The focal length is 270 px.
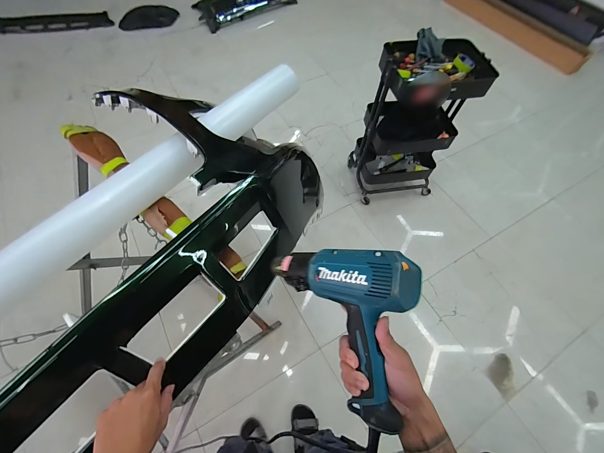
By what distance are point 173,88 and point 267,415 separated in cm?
239.5

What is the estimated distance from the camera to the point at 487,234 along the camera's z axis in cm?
168.5

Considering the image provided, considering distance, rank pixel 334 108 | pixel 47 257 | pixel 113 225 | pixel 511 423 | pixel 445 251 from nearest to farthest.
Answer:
1. pixel 47 257
2. pixel 113 225
3. pixel 511 423
4. pixel 445 251
5. pixel 334 108

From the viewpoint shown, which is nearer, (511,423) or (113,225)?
(113,225)

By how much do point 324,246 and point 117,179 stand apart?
1184 millimetres

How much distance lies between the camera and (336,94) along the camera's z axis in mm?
2199

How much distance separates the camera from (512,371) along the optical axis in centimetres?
126.6

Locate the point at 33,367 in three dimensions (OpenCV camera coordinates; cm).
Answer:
(-33.9, 17.9, 34.6)

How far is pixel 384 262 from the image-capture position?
325 millimetres

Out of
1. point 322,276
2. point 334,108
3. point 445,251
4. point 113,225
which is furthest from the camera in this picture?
point 334,108

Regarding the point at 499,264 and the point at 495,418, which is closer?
the point at 495,418

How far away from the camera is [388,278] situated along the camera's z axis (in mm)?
313

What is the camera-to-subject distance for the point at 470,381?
125.1 centimetres

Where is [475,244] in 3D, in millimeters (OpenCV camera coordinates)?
(1061, 111, 1672)

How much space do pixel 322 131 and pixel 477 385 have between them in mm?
1740

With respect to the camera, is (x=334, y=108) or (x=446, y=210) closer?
(x=446, y=210)

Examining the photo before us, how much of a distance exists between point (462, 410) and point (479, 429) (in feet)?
0.28

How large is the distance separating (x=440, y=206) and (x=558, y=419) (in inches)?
44.60

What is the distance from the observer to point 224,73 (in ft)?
7.87

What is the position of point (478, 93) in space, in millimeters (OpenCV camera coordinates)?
(783, -591, 1215)

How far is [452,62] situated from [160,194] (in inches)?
50.91

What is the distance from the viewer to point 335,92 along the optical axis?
2204 millimetres

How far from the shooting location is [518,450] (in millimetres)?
1133
